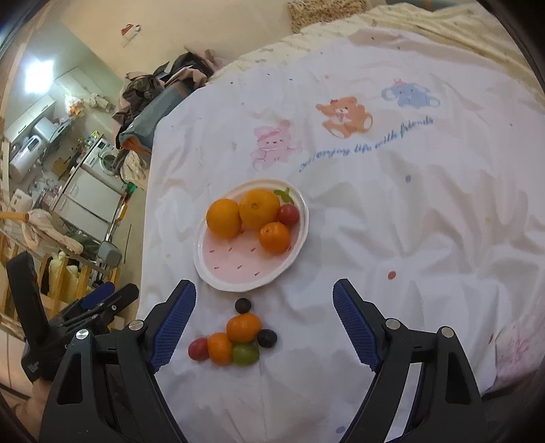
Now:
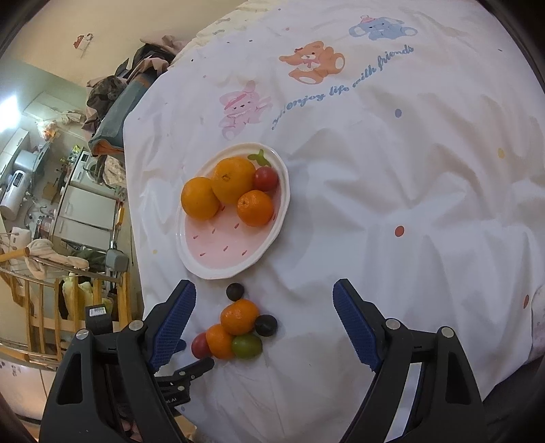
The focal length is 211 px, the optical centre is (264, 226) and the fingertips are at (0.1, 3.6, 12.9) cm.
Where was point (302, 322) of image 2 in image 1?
[301, 338]
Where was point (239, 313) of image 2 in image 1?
[246, 323]
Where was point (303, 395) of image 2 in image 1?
[291, 401]
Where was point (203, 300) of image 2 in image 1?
[208, 308]
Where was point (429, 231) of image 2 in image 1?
[415, 278]
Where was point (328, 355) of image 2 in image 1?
[320, 367]
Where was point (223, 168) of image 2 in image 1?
[253, 197]
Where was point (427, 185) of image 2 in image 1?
[420, 241]
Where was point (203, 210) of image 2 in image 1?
[226, 229]
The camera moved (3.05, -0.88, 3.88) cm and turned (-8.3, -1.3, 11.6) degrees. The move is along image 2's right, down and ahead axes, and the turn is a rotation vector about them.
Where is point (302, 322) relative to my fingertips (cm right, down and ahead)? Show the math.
Match in image 1: (301, 338)
Lens distortion: too large to triangulate
Depth by eye ≈ 18.1 cm
Right of the camera ≈ 3.6 cm
Down from the camera ≈ 9.0 cm
From the fingertips = (right, down, depth) - fingertips = (3.6, 9.0, 18.1) - (0.1, 3.6, 12.9) = (3.5, 5.4, 5.2) cm
Between the fingers? no
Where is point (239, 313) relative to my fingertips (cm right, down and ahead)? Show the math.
Match in image 1: (246, 323)
Lens distortion: too large to triangulate
Depth by eye ≈ 20.8 cm
Right of the camera ≈ -2.6 cm
Down from the camera ≈ 9.1 cm
From the fingertips = (right, down, depth) - fingertips = (-2.6, 9.1, 20.8) - (0.1, 3.6, 12.9) = (-2.7, 5.5, 7.9) cm
Between the fingers? no
